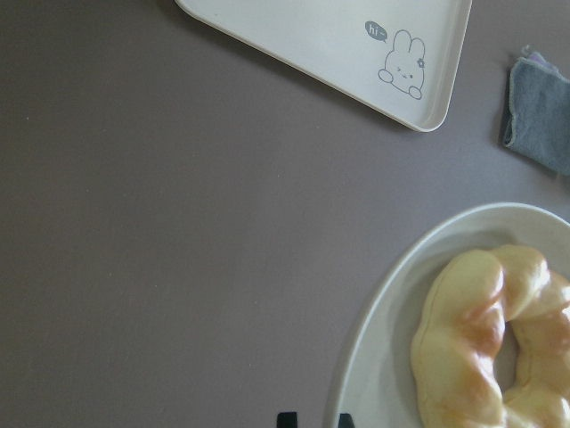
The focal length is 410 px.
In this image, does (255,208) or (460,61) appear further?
(460,61)

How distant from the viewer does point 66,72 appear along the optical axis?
0.294 metres

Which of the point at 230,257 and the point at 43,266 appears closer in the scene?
the point at 43,266

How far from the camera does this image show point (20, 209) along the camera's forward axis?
11.11 inches

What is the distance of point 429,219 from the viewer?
45.0 cm

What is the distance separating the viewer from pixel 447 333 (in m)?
0.166

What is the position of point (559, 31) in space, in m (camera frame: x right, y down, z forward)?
(0.368, -0.248, 0.552)

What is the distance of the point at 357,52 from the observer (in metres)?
0.404

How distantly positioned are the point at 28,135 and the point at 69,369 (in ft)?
0.550

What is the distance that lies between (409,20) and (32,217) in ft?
1.297

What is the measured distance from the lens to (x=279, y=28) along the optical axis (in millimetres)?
366

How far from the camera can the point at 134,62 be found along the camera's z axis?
12.37 inches

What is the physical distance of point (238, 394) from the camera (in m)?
0.353

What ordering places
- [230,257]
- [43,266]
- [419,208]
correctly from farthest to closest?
[419,208] > [230,257] > [43,266]

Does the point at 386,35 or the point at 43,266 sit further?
the point at 386,35

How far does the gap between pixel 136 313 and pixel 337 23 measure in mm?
313

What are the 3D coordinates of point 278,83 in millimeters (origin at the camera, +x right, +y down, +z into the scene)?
(-6, -118, 368)

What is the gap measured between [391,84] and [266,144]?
0.155 m

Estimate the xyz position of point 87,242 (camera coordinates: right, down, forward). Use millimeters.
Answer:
(-144, 19, 301)

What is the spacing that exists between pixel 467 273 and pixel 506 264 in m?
0.022

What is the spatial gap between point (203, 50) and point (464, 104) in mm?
303

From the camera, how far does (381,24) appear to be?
0.417 m

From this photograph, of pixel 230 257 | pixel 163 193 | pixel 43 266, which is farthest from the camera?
pixel 230 257
